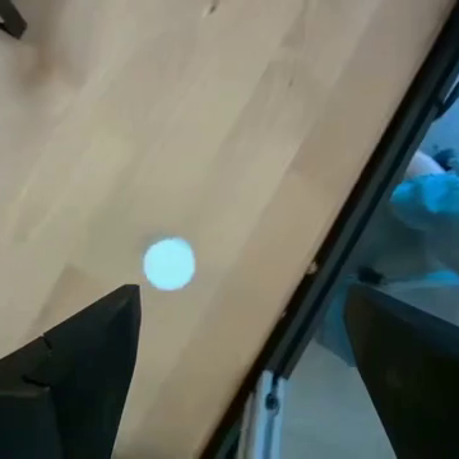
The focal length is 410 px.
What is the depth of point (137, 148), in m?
0.266
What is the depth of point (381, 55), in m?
0.291
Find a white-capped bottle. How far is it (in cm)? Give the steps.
Position in the image: (170, 265)
Endpoints: (168, 237), (168, 290)
Size in the image = 290 - 237 = 53 px
Physical size ≈ 2.7 cm
Distance = focal length * physical size / size in the image = 410 * 2.7 / 53 = 20.9 cm
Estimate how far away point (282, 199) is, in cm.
28.6
